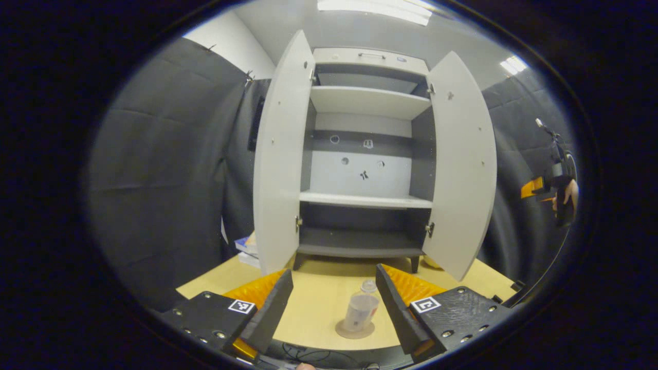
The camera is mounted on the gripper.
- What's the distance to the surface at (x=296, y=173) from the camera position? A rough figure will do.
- 482mm
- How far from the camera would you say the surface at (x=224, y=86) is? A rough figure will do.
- 827mm
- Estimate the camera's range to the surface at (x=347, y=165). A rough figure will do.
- 781mm
